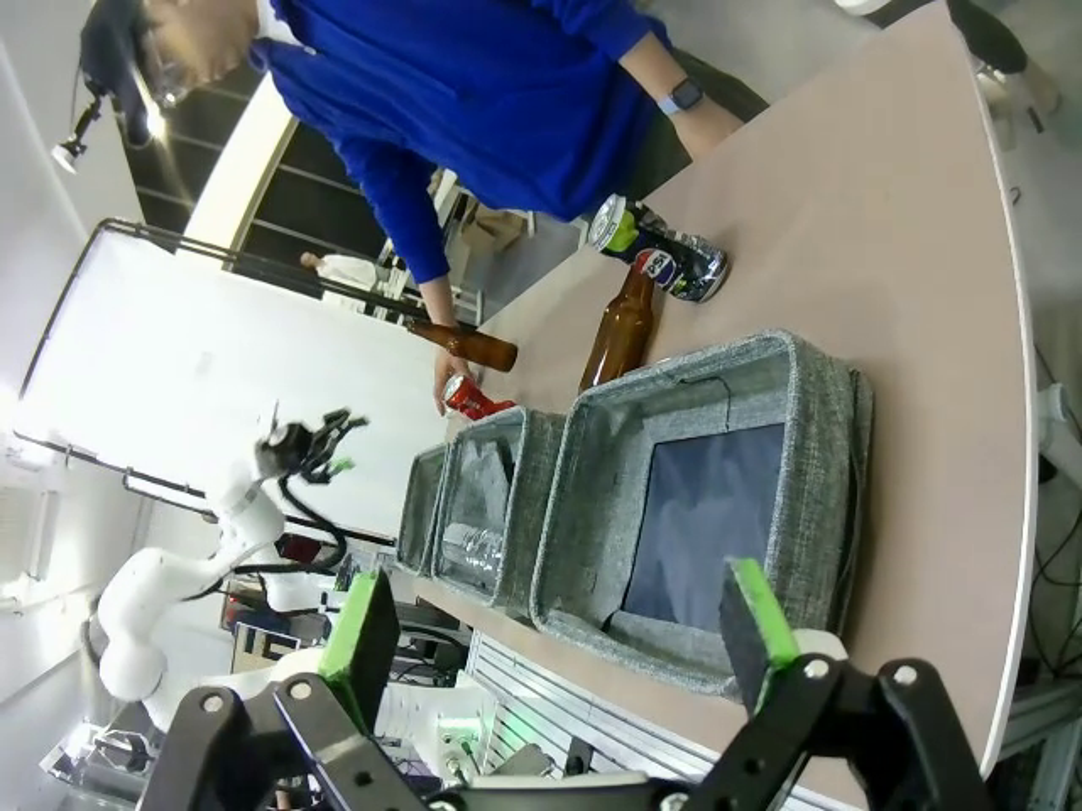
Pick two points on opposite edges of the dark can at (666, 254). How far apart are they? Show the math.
Physical size ≈ 13.1 cm
Endpoints: (598, 214), (719, 285)
Apparent size = √((719 - 598)² + (285 - 214)²) = 140 px
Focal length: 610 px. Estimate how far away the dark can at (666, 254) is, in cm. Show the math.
Distance = focal length × physical size / apparent size = 610 × 13.1 / 140 = 57.1 cm
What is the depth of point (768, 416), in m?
0.436
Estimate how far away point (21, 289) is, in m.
2.175
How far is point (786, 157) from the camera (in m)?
0.506
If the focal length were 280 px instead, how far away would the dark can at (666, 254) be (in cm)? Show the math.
Distance = focal length × physical size / apparent size = 280 × 13.1 / 140 = 26.2 cm
